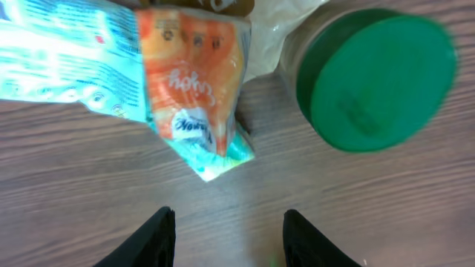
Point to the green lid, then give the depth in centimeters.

<372, 78>, 10.3 cm

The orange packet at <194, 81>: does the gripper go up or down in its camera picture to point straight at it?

Up

